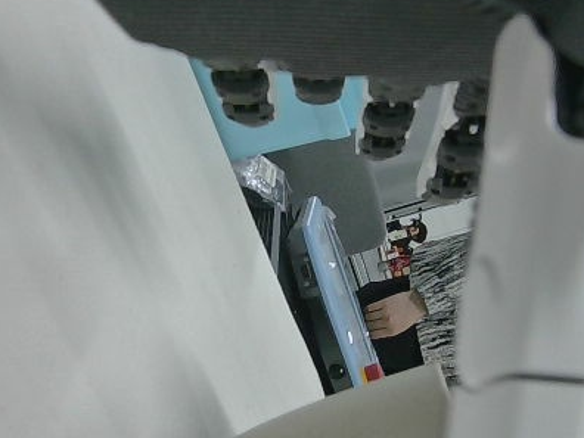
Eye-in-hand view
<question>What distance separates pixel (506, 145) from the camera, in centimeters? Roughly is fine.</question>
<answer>~10 cm</answer>
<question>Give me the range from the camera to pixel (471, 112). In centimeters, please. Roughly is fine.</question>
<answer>~20 cm</answer>
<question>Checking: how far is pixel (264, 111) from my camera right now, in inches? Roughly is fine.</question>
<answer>~7 in</answer>
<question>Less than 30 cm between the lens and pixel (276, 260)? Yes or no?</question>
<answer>no</answer>
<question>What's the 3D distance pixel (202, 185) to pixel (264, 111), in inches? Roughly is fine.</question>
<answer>~9 in</answer>
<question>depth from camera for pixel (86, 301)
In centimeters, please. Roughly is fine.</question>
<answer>~23 cm</answer>
